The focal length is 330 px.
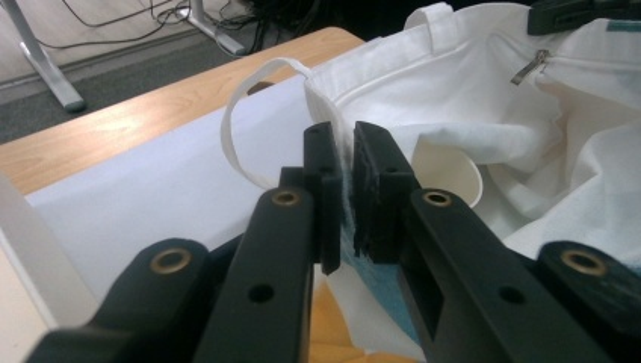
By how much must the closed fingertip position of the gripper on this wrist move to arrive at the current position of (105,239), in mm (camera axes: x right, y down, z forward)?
(-185, 40, 151)

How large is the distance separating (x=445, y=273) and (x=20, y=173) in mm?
399

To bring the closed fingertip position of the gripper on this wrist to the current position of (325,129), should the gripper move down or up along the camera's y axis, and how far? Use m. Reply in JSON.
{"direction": "up", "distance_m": 0.025}

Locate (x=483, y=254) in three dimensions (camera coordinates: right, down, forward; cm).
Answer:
(3.1, 1.4, 6.1)

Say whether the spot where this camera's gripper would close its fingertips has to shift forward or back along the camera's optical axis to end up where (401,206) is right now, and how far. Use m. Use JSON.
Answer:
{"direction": "back", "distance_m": 0.027}

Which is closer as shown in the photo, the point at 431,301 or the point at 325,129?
the point at 431,301

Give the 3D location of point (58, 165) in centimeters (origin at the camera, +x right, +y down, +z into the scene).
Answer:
(-26.1, -1.6, 32.4)

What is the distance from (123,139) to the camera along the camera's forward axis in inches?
14.14

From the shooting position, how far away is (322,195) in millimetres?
86

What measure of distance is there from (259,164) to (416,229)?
28.3 centimetres

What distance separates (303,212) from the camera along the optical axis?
0.245 ft

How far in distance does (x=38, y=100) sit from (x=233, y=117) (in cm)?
127.7

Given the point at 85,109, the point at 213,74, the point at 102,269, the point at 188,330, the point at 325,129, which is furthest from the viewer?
the point at 85,109

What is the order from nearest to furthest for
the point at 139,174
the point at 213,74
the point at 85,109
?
1. the point at 139,174
2. the point at 213,74
3. the point at 85,109

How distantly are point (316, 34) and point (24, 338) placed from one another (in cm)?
55.7

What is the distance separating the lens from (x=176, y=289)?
56mm

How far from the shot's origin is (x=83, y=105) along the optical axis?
1202 millimetres

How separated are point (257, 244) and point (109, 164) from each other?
1.033 feet

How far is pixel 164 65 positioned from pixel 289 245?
165.4 cm

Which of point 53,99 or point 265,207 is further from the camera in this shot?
point 53,99

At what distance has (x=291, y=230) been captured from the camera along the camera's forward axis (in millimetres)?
69

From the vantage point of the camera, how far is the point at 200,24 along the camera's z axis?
1678 mm

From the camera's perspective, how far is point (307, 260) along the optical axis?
0.203 ft

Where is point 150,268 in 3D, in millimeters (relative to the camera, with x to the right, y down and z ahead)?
(-32, 16, 61)

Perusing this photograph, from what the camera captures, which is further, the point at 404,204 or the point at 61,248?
the point at 61,248

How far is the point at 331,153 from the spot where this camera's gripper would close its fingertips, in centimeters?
2.4

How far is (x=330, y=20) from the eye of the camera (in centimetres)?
150.5
